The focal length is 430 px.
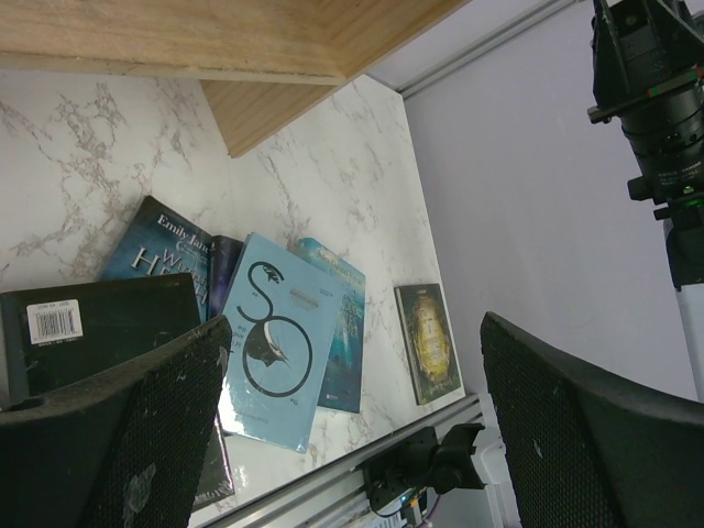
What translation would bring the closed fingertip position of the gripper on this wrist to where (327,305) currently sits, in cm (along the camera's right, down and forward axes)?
(-3.8, 3.2, 40.4)

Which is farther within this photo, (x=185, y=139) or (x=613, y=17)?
(x=185, y=139)

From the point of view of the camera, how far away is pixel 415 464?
0.655m

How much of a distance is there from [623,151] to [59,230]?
863mm

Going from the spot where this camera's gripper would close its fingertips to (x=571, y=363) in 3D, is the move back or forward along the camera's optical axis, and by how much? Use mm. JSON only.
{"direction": "back", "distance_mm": 53}

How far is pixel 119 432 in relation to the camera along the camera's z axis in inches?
3.08

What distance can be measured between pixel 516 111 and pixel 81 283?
83.5 cm

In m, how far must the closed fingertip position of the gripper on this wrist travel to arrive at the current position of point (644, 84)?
0.291

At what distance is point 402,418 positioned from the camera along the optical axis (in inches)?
28.74

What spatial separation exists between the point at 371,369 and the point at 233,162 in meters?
0.382

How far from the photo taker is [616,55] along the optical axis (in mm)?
289

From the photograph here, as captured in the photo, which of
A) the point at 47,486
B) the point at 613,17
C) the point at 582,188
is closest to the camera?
the point at 47,486

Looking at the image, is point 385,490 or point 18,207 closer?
point 18,207

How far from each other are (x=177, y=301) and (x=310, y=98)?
26.4 cm

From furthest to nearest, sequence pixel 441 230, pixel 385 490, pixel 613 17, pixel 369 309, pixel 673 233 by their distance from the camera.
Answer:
1. pixel 441 230
2. pixel 369 309
3. pixel 385 490
4. pixel 673 233
5. pixel 613 17

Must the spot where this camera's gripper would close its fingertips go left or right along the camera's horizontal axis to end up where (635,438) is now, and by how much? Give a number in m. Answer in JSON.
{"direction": "right", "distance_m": 0.043}

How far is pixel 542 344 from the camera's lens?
11.0cm

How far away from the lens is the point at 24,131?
0.404 m

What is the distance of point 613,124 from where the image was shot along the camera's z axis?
0.781 metres

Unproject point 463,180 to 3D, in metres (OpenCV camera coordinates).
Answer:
(0.235, -0.189, 0.961)

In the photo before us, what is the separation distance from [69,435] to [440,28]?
3.131 ft

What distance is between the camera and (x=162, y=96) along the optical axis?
526 mm

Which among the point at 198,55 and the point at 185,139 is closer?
the point at 198,55

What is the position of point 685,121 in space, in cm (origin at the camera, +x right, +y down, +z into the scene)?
(25.2, -11.1, 32.7)

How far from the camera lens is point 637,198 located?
1.294 ft

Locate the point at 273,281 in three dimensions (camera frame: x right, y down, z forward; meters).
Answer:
(-0.100, 0.018, 0.508)

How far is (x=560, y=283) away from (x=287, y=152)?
22.50 inches
